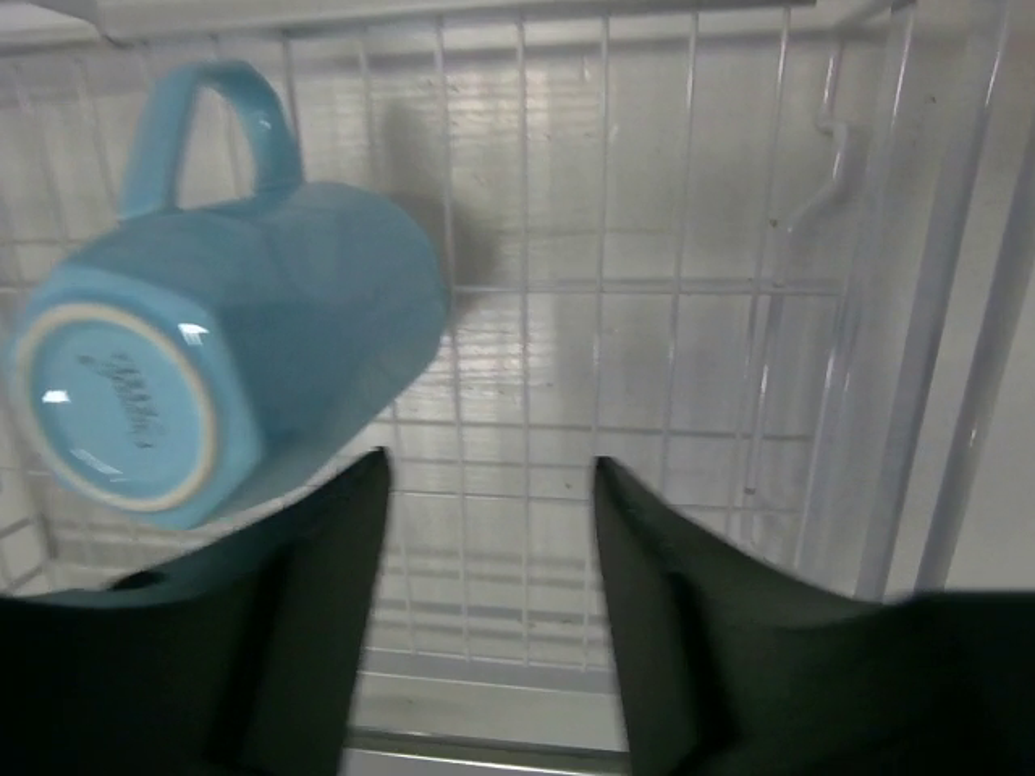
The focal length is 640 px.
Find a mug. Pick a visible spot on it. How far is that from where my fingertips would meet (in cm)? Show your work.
Where the fingertips would meet: pixel (490, 467), depth ≈ 14.9 cm
Mug: pixel (206, 351), depth ≈ 12.5 cm
Forward = object depth − fingertip depth = 12.5 − 14.9 = -2.4 cm
Right of the fingertips ≈ -5.6 cm
Down from the fingertips ≈ -2.6 cm
Total distance = √(forward² + right² + down²) = √((-2.4)² + (-5.6)² + (-2.6)²) = 6.6 cm
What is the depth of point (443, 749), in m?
0.367
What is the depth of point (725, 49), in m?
0.226
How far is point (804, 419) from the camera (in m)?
0.268
